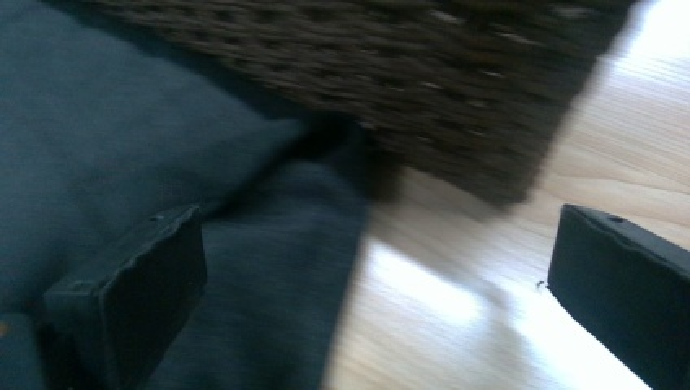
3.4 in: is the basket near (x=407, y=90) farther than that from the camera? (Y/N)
Y
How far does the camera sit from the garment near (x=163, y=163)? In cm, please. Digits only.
14.4
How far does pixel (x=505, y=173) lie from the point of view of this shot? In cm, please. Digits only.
11.7
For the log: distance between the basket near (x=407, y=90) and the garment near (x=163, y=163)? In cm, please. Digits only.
10.1
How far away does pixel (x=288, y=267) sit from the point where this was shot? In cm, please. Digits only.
12.9
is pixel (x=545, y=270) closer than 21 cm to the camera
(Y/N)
Y
